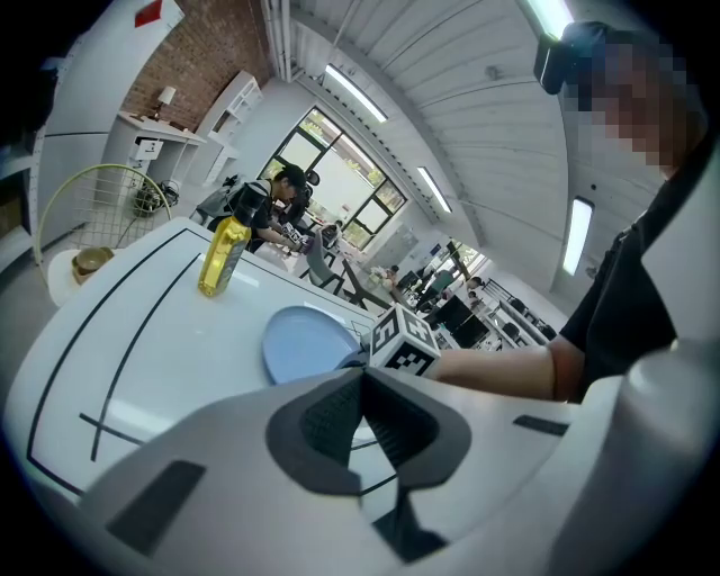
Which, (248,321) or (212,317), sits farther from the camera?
(248,321)

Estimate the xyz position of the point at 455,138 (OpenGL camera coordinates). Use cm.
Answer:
(133.5, 209.9, -177.5)

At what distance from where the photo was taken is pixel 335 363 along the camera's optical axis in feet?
1.182

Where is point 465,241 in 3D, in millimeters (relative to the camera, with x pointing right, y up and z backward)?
(2651, 1147, -3863)

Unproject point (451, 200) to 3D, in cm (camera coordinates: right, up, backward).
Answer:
(192.7, 182.2, -314.6)

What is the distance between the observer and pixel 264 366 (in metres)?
0.244

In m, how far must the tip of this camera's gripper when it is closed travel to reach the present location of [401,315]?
0.102

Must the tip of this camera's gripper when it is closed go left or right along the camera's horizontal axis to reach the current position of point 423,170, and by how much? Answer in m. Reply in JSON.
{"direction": "right", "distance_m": 1.082}

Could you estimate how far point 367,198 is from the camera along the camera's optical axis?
13.517 feet

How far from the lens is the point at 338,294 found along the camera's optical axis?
61.92 inches

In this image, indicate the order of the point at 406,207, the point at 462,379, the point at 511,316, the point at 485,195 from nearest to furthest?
the point at 462,379, the point at 485,195, the point at 511,316, the point at 406,207

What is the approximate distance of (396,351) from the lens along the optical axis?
0.174m

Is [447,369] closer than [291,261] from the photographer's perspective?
Yes

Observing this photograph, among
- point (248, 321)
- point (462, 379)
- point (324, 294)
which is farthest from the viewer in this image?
point (324, 294)

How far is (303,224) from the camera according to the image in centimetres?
243.8

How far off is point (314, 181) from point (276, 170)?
7.280ft

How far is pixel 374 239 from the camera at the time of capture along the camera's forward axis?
4.526 meters

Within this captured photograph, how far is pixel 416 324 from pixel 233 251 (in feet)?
0.971

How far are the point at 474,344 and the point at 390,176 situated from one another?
13.747 ft

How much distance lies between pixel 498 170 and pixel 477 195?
0.862m

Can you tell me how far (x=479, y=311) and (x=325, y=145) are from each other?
491.5 cm

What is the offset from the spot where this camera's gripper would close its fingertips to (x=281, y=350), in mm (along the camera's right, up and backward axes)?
(-154, -65, -175)

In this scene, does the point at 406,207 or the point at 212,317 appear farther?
the point at 406,207

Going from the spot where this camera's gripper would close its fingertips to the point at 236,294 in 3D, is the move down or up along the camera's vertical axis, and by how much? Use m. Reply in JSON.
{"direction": "up", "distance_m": 0.037}

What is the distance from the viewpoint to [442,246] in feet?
14.942

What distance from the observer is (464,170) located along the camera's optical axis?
2.229 meters

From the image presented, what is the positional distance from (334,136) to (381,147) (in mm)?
1139
